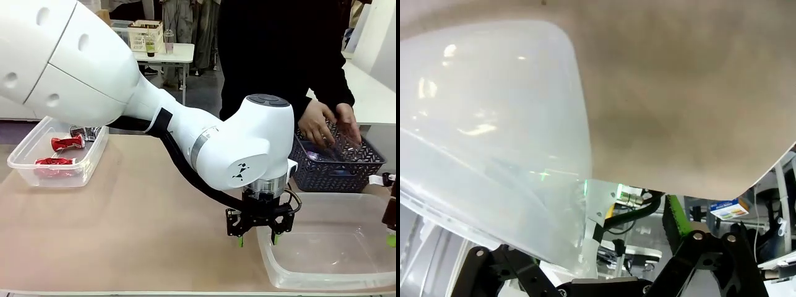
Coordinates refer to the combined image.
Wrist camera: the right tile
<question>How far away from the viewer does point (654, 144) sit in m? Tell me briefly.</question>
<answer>Close to 0.167 metres.</answer>
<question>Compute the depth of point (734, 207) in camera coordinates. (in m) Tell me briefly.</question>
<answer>About 1.111 metres from the camera.</answer>
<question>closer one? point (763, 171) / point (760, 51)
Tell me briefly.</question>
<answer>Point (760, 51), it seems.</answer>
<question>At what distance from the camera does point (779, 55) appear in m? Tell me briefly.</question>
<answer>Depth: 0.080 metres.</answer>
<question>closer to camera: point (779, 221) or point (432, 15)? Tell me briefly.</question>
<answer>Should be point (432, 15).</answer>
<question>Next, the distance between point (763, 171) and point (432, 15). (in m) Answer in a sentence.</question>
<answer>They're about 0.285 metres apart.</answer>
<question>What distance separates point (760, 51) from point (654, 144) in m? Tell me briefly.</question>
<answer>approx 0.102 metres</answer>
